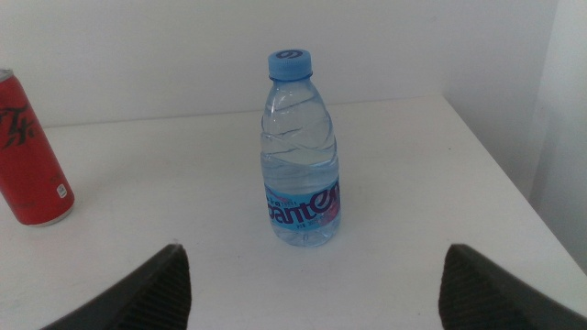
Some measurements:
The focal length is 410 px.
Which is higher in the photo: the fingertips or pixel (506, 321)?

The fingertips

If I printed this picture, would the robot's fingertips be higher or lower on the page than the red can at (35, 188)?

Lower

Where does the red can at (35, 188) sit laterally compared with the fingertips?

Left by 261mm

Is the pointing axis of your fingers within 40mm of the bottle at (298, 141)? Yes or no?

Yes

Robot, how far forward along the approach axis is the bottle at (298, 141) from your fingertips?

203mm

